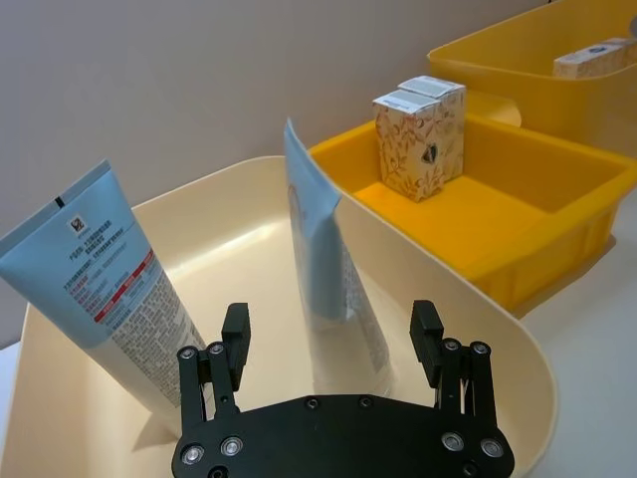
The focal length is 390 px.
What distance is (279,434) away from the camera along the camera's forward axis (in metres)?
0.113

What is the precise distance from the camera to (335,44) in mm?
394

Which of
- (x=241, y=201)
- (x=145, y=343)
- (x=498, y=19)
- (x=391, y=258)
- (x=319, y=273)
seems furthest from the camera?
(x=498, y=19)

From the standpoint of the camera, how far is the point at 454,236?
1.191 ft

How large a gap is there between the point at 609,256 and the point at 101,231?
358 millimetres

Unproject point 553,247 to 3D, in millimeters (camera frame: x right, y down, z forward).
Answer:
(148, 4, 243)

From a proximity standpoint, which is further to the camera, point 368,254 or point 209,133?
point 209,133

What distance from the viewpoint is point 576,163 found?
308 millimetres

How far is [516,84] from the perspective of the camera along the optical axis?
0.335 m

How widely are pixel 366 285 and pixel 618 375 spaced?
0.176 meters

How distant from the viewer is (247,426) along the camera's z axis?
0.115 meters

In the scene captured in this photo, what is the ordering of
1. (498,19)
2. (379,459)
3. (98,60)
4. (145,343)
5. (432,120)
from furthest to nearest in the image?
(498,19)
(432,120)
(98,60)
(145,343)
(379,459)

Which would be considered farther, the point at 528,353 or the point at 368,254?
the point at 368,254

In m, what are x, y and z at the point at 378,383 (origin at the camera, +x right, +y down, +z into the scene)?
(0.036, 0.085, 0.232)

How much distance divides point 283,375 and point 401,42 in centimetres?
36.6

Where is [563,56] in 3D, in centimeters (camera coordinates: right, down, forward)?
(30.8, -23.1, 48.5)

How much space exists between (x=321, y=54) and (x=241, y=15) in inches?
3.46

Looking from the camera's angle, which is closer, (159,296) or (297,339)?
(159,296)

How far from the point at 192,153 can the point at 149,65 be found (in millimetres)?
85

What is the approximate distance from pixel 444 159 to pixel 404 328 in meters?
0.201

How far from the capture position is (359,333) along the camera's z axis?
0.644 feet

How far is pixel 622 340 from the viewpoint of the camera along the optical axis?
0.253 metres

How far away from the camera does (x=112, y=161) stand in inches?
13.79
